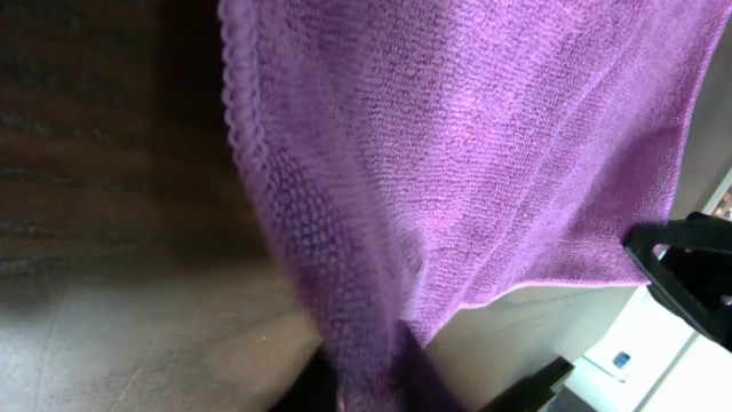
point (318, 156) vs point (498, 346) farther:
point (498, 346)
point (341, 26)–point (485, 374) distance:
30 centimetres
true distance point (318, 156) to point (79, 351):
6 centimetres
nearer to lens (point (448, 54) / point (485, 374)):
point (448, 54)
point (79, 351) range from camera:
8 centimetres
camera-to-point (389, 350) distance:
8 centimetres
